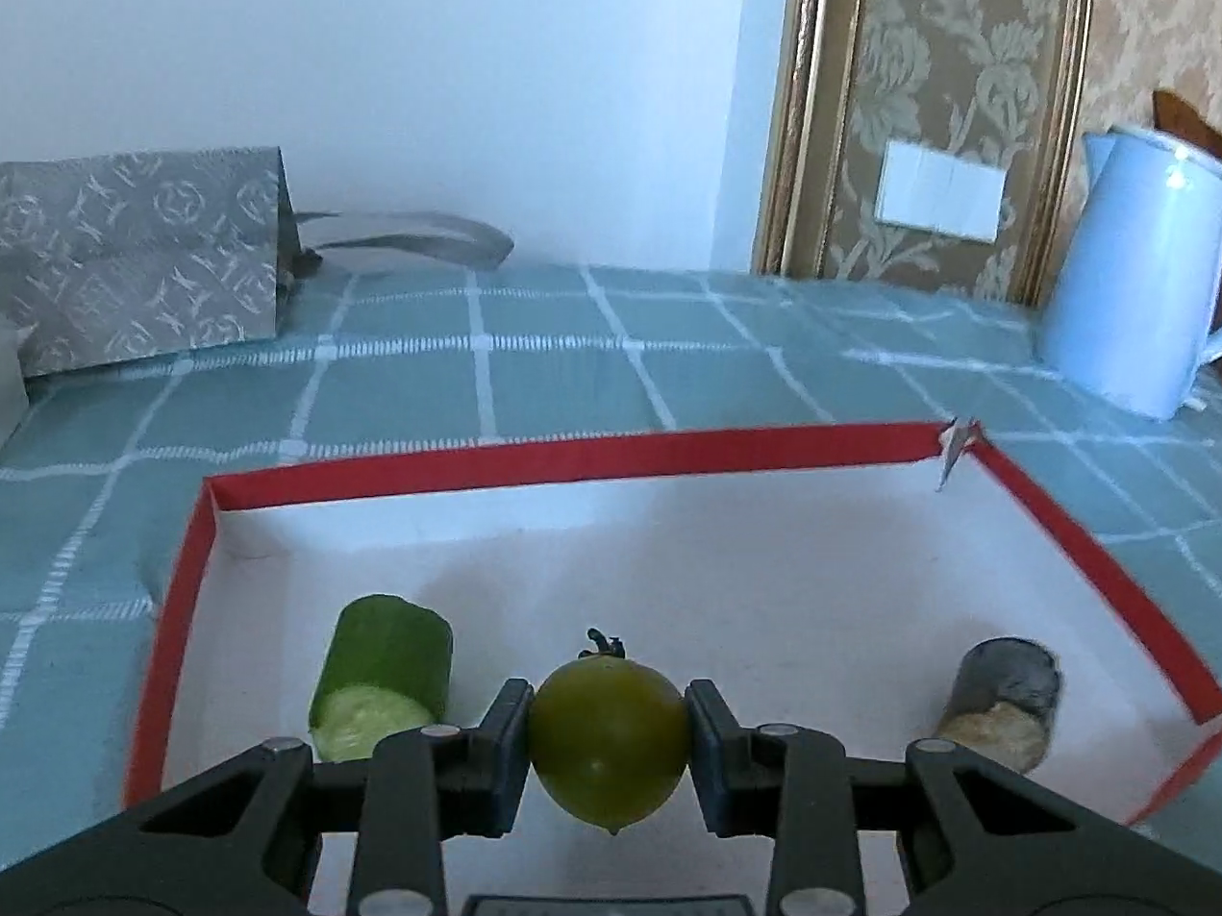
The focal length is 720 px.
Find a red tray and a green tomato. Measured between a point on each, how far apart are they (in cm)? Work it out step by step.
Red tray: at (577, 458), depth ≈ 25.9 cm
Green tomato: at (608, 744), depth ≈ 12.5 cm
Difference across the image ≈ 6.5 cm
Depth difference = 25.9 - 12.5 = 13.4 cm
Distance = √(difference across the image² + depth difference²) = √(6.5² + 13.4²) = 14.9 cm
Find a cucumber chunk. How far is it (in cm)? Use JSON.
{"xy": [380, 687], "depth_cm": 15.6}
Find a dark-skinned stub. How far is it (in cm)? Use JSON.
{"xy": [1004, 702], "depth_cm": 17.2}
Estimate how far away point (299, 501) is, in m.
0.232
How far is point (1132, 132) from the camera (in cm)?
39.3
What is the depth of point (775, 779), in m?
0.100
